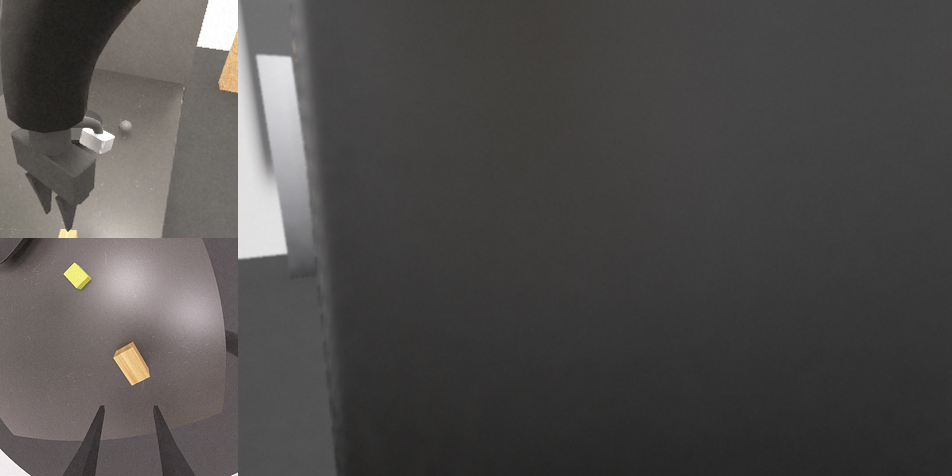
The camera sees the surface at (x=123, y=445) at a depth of 134.3 cm.
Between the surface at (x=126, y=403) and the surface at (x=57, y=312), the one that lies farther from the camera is the surface at (x=126, y=403).
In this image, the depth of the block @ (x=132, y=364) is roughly 17.3 cm.
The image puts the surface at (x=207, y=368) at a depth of 19.2 cm.
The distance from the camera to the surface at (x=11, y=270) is 16.8 cm.
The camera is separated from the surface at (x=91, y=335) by 19.5 cm.
